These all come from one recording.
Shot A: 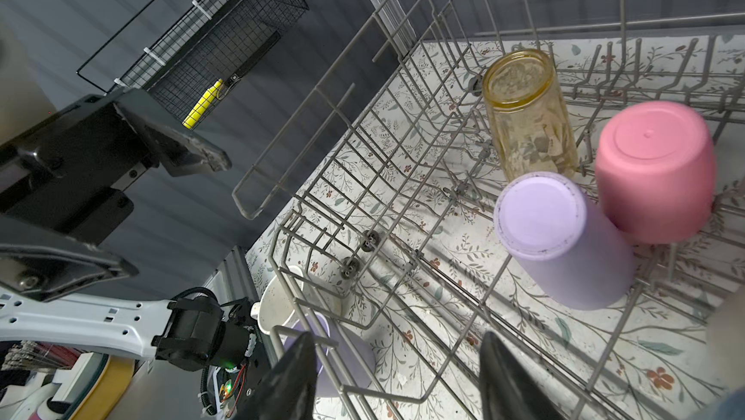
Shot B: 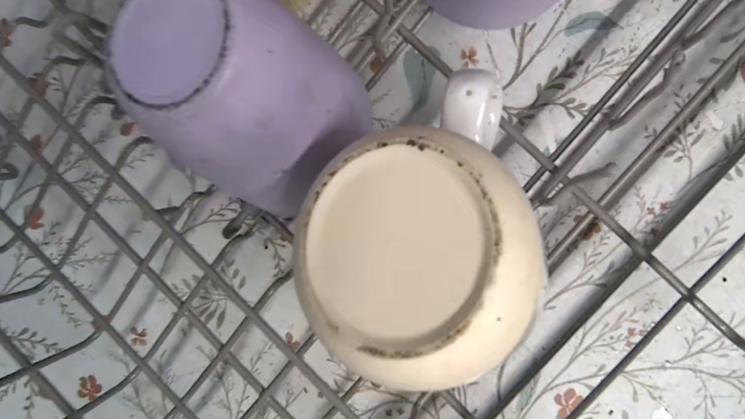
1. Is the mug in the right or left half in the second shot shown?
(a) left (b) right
(a) left
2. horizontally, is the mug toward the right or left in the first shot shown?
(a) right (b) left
(a) right
